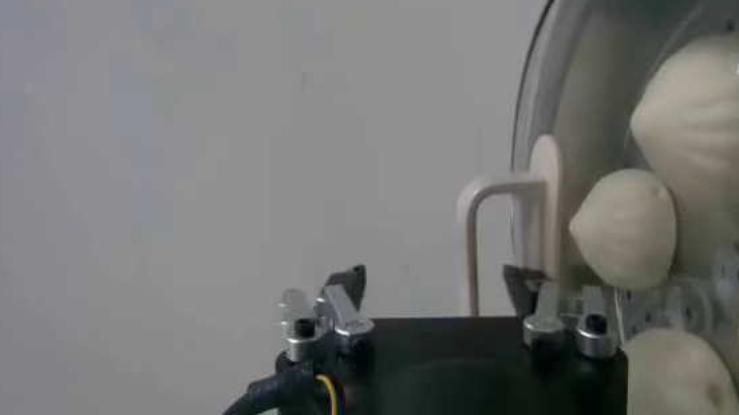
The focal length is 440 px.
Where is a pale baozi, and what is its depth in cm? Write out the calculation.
Pixel: (621, 222)
Endpoints: (623, 170), (623, 287)
Size in the image = 287 - 170 = 117 px
Real size ≈ 7.4 cm
Depth = focal length * real size / size in the image = 440 * 7.4 / 117 = 27.8 cm
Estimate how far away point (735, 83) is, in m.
0.171
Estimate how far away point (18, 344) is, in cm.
56.2
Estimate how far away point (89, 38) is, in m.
0.551
